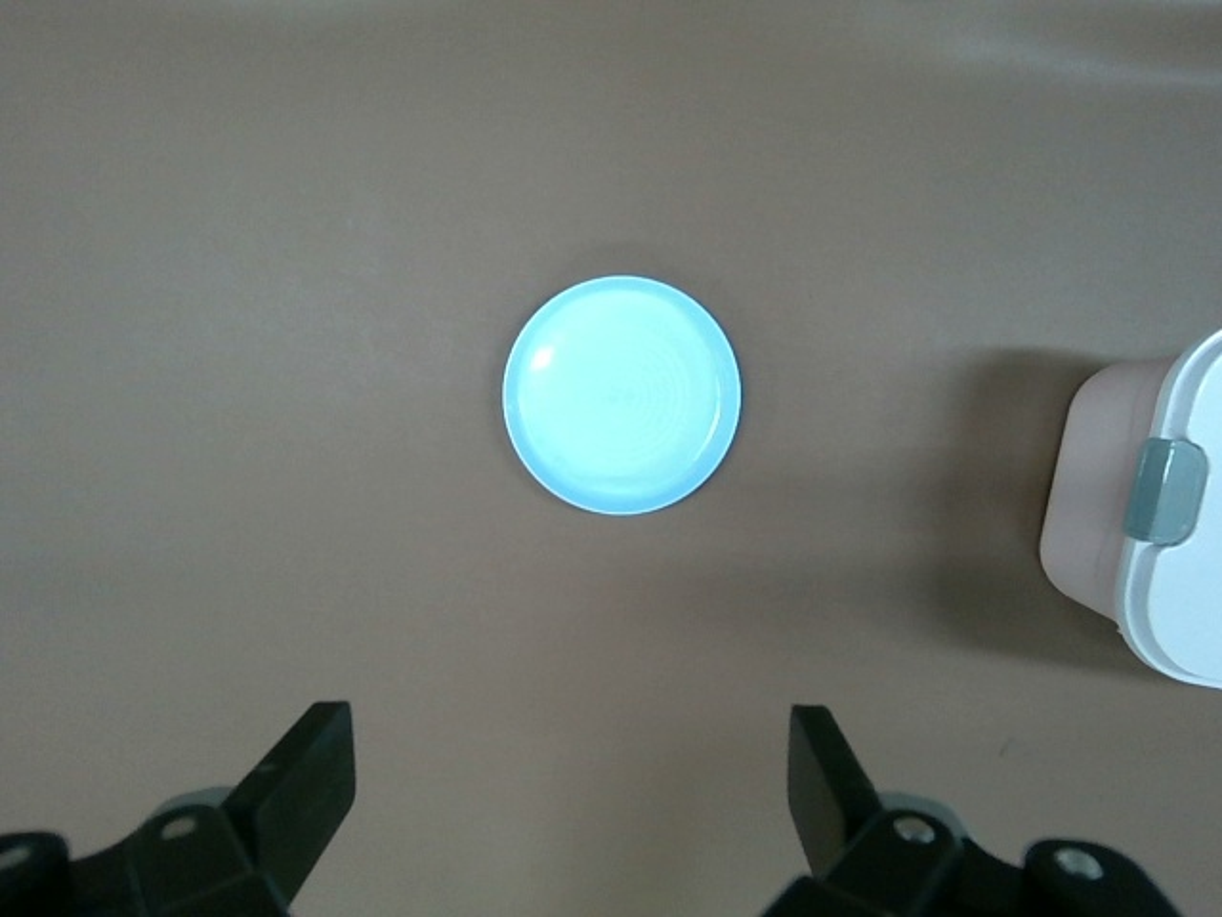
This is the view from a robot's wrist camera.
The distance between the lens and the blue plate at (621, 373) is 0.59 metres.
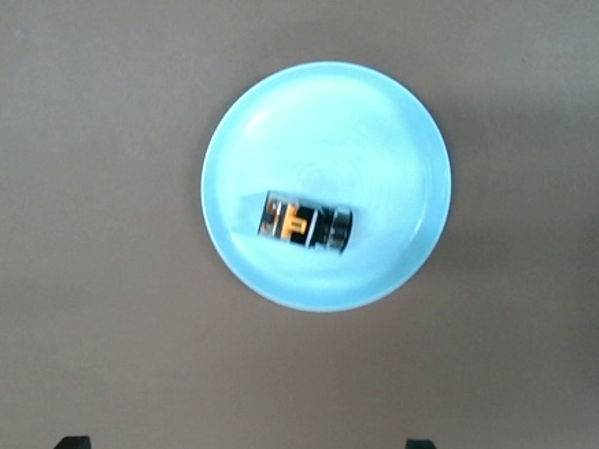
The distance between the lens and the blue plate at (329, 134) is 0.40 metres.
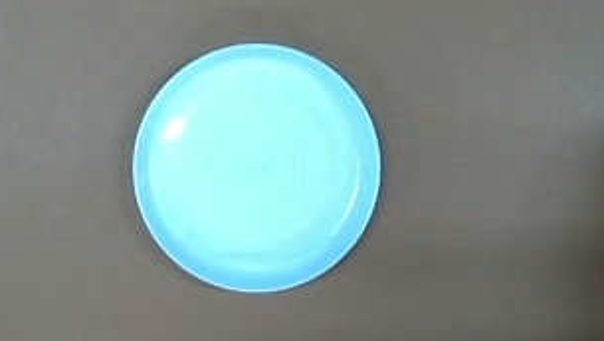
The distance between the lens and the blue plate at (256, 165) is 0.59 metres.
